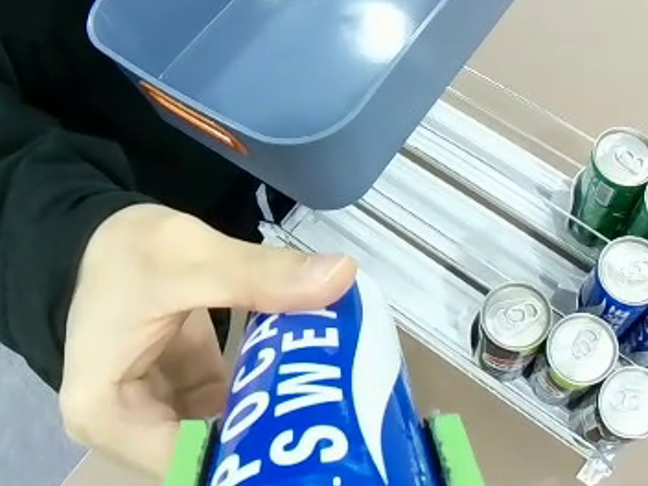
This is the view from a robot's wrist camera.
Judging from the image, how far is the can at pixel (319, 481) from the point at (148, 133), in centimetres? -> 49.5
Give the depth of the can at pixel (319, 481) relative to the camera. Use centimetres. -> 10.2
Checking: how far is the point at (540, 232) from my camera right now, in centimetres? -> 59.9
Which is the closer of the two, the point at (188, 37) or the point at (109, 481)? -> point at (188, 37)
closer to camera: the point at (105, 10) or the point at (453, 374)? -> point at (105, 10)
